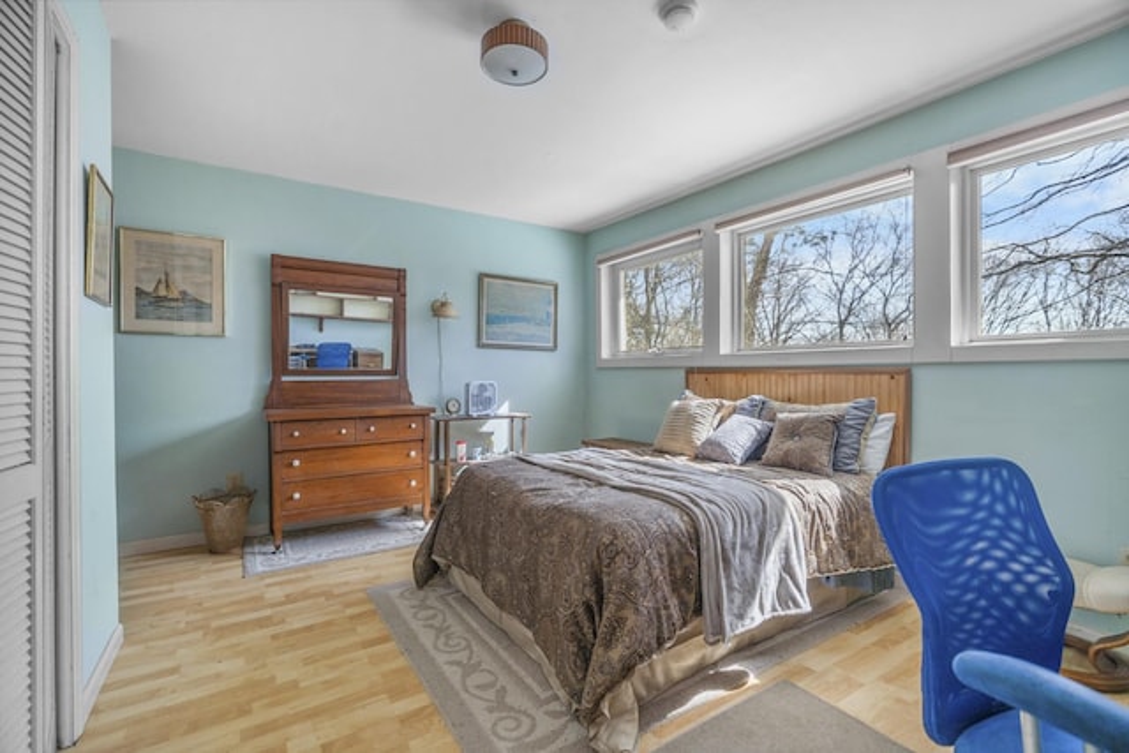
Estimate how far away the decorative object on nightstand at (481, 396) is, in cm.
433.6
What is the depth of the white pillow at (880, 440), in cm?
271.5
